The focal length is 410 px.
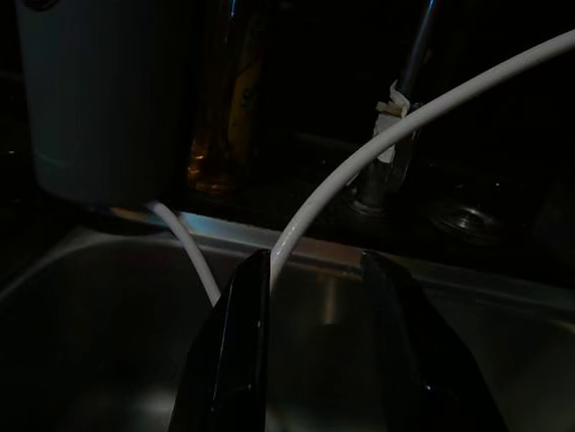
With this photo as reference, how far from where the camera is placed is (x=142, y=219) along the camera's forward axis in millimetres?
363

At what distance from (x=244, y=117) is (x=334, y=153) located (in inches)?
4.72

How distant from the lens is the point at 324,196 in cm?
25.0

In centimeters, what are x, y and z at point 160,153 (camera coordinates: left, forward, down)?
(10.8, 33.6, -5.3)

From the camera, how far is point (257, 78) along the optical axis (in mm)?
363

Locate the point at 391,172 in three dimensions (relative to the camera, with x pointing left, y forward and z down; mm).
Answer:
(-92, 356, -39)

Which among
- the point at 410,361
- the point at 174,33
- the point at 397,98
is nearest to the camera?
the point at 410,361

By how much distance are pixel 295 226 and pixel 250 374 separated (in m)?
0.178

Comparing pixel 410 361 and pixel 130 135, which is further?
pixel 130 135

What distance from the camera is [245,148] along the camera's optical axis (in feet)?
1.292

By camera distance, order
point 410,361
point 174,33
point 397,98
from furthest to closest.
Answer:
1. point 397,98
2. point 174,33
3. point 410,361

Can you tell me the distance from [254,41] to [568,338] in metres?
0.385

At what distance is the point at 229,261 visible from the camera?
0.370 m

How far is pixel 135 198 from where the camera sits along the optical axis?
0.341 metres

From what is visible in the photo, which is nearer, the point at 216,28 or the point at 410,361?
the point at 410,361

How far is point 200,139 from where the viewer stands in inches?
14.50

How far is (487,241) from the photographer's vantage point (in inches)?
16.17

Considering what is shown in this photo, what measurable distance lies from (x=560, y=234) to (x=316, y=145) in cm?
27.4

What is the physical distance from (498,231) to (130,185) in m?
0.369

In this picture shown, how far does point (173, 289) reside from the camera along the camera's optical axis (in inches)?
14.45

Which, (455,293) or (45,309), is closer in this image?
(45,309)

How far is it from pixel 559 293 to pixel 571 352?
0.055m

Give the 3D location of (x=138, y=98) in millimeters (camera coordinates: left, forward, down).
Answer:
(112, 295, -88)
